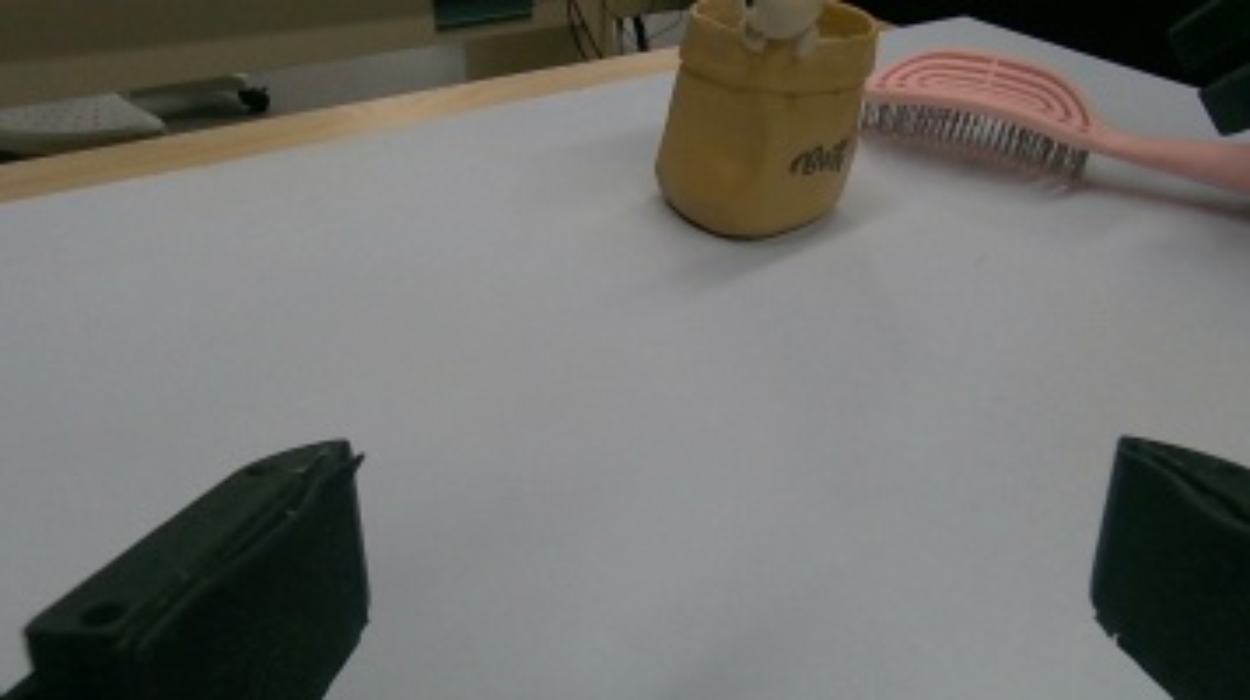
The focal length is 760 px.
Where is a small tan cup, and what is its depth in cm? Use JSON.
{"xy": [765, 110], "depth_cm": 28.1}
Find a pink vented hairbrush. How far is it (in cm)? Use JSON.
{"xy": [985, 106], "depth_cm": 38.2}
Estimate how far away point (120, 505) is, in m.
0.19
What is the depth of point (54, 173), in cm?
35.0
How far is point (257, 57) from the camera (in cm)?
125.3
